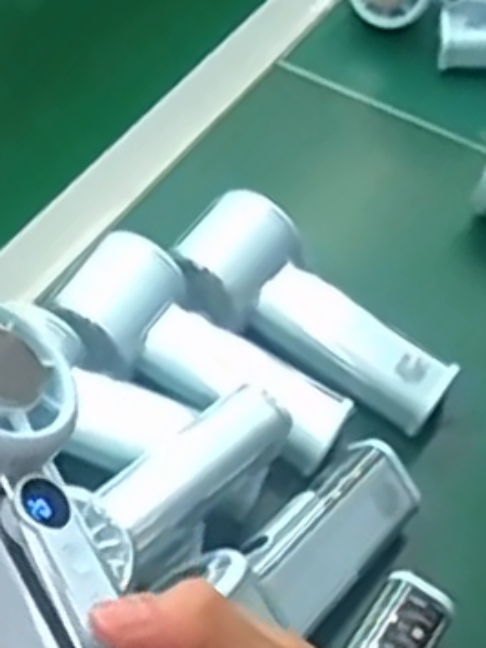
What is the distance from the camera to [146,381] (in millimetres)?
541

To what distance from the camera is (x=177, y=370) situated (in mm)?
550

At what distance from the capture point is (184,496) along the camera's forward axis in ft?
1.599

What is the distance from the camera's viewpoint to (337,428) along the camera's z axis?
21.33 inches

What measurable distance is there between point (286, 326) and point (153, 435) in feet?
0.316

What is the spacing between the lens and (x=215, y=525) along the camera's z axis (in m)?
0.506

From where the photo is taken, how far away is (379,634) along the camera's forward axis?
45.1 centimetres

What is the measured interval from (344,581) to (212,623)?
0.698ft

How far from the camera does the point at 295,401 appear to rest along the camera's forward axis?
0.543m

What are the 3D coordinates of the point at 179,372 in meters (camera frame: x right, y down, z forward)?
(-0.032, 0.024, 0.550)

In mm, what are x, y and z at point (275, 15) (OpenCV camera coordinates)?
(23, -227, 818)

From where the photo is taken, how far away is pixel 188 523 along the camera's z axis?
486 millimetres

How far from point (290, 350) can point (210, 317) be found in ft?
0.148

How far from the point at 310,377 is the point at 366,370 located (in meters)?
0.029

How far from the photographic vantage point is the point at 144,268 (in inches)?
21.55

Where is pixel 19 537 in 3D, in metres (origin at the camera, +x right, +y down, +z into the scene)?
(-0.058, 0.056, 0.285)
